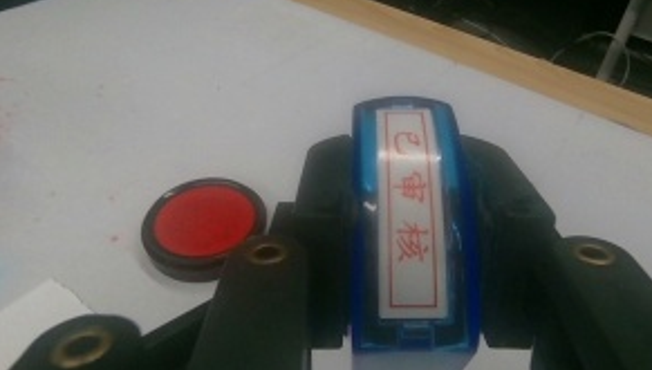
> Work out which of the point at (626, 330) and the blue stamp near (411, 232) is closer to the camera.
It looks like the point at (626, 330) is nearer.
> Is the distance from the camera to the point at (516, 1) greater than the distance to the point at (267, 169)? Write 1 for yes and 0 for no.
1
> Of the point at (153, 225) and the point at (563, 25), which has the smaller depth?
Should be the point at (153, 225).
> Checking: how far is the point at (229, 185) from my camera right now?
The point at (229, 185) sits about 11.9 in away.
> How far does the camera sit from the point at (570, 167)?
Maybe 13.1 in.
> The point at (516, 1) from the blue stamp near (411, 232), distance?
approx 74.1 in
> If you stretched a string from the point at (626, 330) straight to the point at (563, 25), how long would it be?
approx 71.6 in
